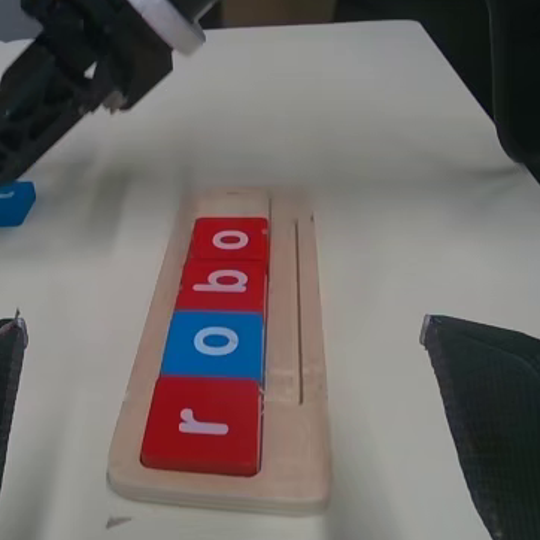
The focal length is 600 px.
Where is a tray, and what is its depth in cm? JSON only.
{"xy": [291, 478], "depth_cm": 16.6}
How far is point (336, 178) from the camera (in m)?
0.32
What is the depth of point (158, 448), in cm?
17.1
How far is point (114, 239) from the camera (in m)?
0.28
